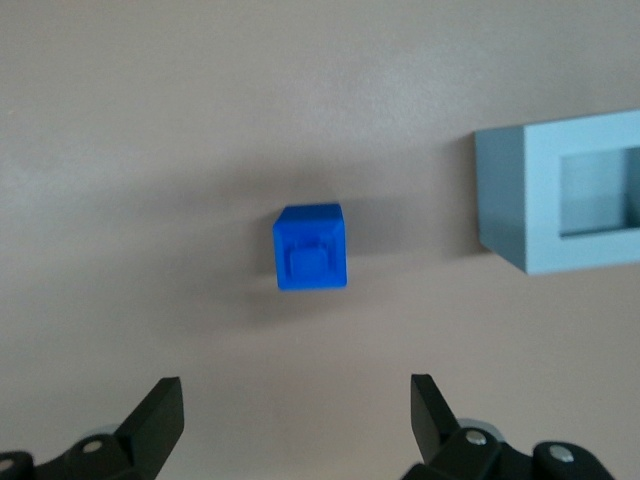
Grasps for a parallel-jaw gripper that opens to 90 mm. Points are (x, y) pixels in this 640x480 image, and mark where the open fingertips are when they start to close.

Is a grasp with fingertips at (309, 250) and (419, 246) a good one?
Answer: No

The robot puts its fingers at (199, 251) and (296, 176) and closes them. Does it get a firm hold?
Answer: No

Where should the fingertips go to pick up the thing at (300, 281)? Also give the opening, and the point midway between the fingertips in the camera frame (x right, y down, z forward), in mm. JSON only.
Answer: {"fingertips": [[262, 246], [360, 244]], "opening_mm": 65, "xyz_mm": [-9, 3, 255]}

